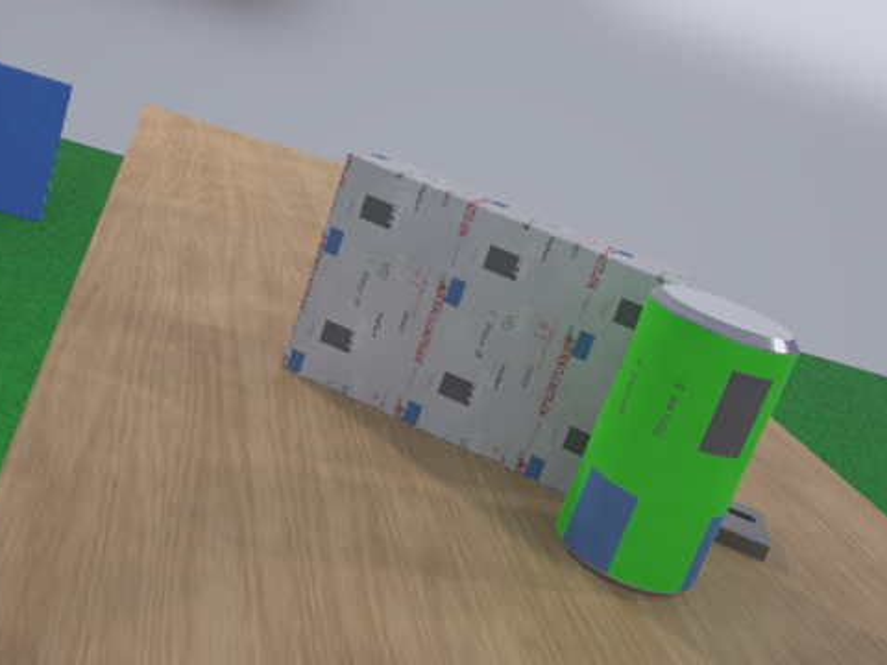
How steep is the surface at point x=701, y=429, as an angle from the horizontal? 90 deg.
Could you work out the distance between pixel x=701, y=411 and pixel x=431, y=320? 15.8 cm.
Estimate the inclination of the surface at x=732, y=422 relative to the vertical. 0 deg.
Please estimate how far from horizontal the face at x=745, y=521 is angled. 4 deg.
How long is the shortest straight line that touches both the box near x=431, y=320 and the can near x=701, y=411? 1.4 cm.
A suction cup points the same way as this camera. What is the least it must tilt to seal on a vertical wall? 16 deg.
